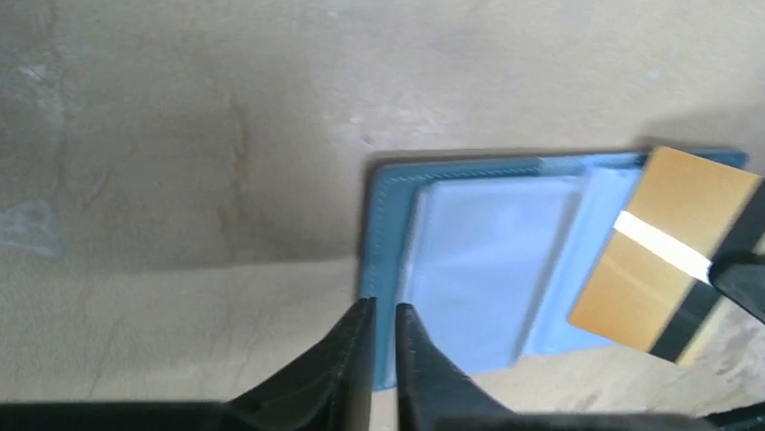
Prompt: Suppose the lens faces north horizontally: is the gold-tan credit card @ (682, 254) more to the west or east of the image centre?
Options: east | west
Response: east

Prompt: If the gripper pushed the gold-tan credit card @ (682, 254) sideways away from itself, which way would the gold-tan credit card @ (682, 254) slide, right or left, from the camera's view?
Options: left | right
Response: right

